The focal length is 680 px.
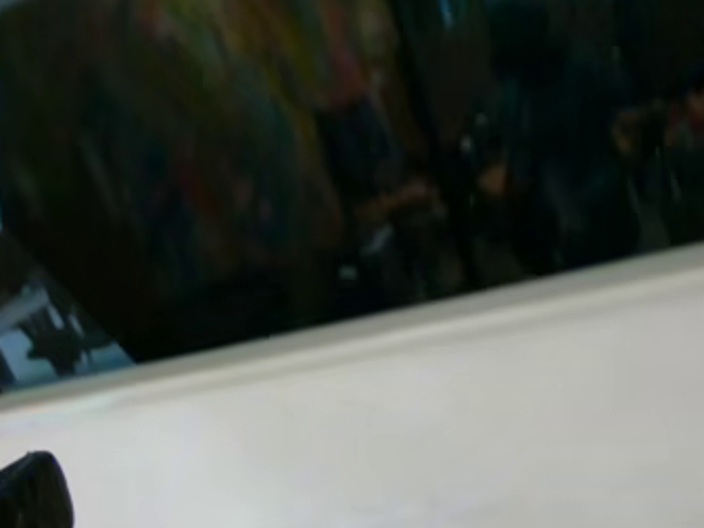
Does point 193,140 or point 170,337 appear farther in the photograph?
point 170,337

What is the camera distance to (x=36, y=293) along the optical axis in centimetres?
85.9

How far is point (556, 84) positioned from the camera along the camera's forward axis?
24.65 inches

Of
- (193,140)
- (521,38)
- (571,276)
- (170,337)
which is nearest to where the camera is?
(521,38)

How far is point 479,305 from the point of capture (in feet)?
2.255

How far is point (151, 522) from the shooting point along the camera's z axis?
869 mm

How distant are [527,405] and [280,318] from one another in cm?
29.2

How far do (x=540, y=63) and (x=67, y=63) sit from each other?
1.631 feet

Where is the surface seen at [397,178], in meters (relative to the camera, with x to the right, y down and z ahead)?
(0.049, -0.088, 0.697)

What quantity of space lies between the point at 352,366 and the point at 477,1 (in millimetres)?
387

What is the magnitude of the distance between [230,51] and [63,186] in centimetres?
26.4

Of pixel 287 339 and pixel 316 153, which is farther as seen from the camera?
pixel 287 339

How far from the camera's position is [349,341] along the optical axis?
727mm

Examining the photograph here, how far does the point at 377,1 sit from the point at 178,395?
1.586ft

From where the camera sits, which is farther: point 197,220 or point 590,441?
point 197,220

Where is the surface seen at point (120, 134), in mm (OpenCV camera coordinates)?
(-253, -142, 758)

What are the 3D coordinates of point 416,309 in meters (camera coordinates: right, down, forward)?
(0.071, 0.049, 0.728)

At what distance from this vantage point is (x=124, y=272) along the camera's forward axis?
32.20 inches

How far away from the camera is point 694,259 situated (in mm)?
619

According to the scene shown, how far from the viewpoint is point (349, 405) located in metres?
0.741

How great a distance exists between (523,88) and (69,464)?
702mm

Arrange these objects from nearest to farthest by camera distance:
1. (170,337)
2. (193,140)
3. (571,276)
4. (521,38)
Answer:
(521,38)
(571,276)
(193,140)
(170,337)

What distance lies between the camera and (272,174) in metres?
0.731
